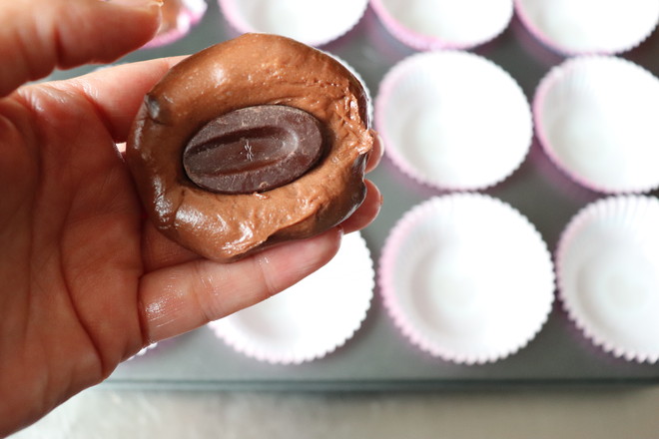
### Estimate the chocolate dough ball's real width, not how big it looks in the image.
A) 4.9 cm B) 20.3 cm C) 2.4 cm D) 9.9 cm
A

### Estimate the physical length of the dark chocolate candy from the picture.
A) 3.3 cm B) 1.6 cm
A

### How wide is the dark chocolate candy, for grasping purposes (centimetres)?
2.0 cm

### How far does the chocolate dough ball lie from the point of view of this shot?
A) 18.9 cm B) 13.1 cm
A

